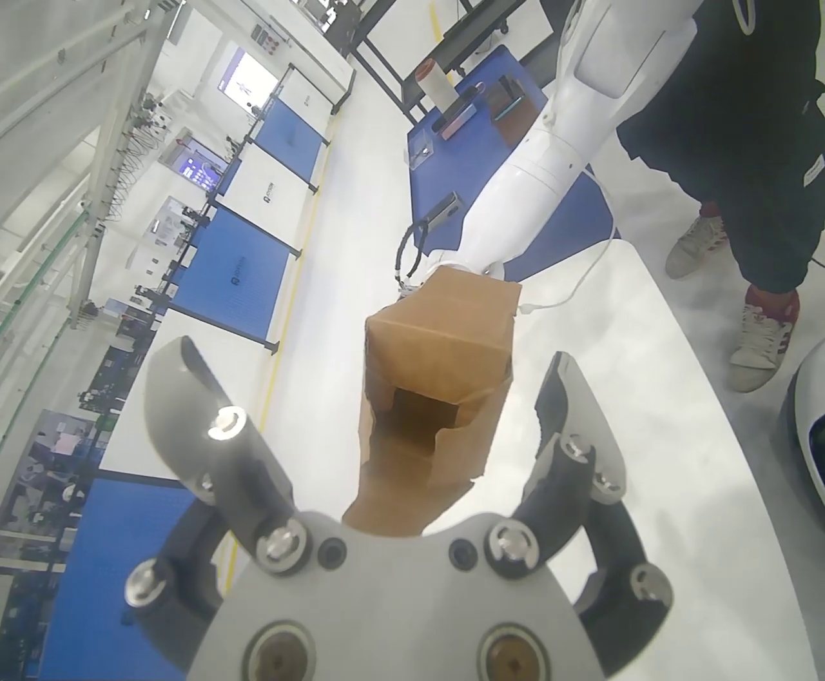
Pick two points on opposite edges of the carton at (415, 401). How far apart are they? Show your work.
Real size ≈ 7.7 cm
Opposite edges: (363, 395), (501, 411)
Size in pixels = sqrt((501 - 363)^2 + (411 - 395)^2) = 139 px
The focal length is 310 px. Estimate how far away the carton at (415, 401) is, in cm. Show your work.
Depth = focal length * real size / size in pixels = 310 * 7.7 / 139 = 17.2 cm
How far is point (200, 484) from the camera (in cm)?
7.7
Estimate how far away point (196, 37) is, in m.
4.692
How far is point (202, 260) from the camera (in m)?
3.133
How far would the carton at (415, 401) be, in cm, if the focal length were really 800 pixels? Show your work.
Depth = focal length * real size / size in pixels = 800 * 7.7 / 139 = 44.3 cm
